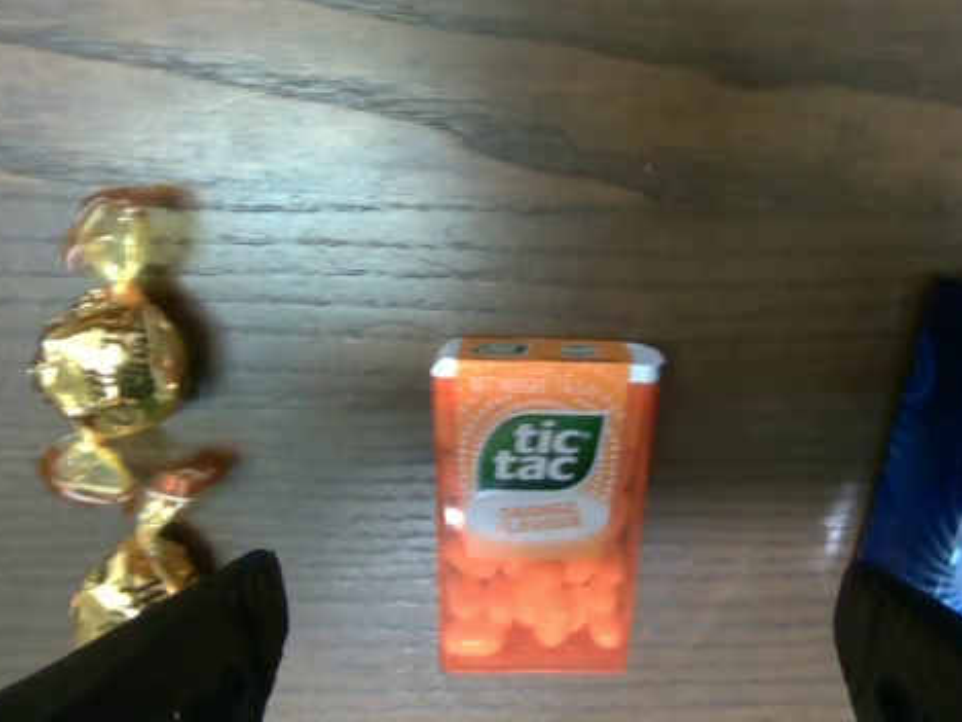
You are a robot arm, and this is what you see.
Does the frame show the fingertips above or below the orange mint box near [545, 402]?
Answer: Below.
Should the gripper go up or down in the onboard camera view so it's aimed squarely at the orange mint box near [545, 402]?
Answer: Up.
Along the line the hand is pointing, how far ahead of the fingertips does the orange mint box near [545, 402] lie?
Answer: 2.6 cm.
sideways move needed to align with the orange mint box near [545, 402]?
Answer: Left 0.2 cm.
